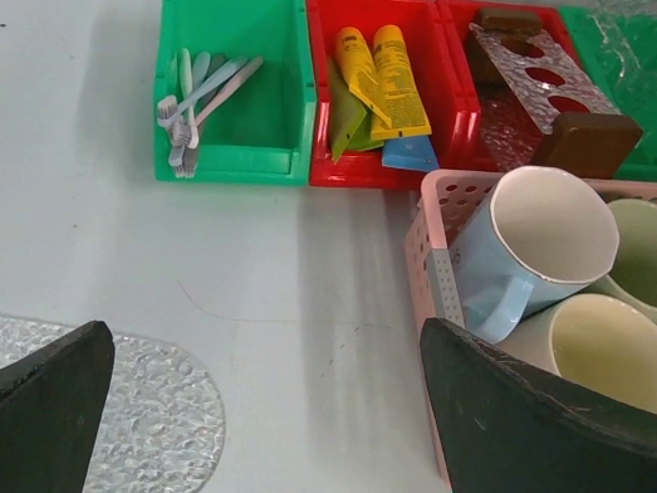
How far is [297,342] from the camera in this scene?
394mm

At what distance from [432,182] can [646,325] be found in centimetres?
16.0

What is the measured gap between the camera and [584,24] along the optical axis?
0.521 m

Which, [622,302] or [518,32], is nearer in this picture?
[622,302]

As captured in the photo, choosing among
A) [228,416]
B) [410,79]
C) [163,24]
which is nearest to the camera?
[228,416]

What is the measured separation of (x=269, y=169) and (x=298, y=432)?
0.199 m

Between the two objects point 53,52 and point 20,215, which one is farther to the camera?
point 53,52

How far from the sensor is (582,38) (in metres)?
0.516

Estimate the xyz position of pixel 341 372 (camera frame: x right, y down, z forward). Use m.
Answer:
(0.008, 0.091, 0.389)

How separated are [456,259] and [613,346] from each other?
0.369 feet

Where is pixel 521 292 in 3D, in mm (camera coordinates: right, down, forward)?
(113, 28, 333)

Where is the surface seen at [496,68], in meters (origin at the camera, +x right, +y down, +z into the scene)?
(0.141, -0.152, 0.484)

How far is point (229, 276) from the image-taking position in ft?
1.345

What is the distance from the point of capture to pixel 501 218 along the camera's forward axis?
1.210ft

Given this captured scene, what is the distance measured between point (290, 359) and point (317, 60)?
0.234 metres

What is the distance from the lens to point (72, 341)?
11.6 cm

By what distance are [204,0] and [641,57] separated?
41.5 cm

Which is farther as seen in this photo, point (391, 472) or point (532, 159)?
point (532, 159)

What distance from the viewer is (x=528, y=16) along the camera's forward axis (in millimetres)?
513

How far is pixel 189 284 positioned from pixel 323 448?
152mm

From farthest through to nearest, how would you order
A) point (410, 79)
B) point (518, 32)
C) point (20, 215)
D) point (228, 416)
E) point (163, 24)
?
point (518, 32) > point (410, 79) > point (163, 24) > point (20, 215) > point (228, 416)

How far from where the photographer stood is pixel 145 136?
461 mm

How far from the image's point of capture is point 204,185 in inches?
17.67
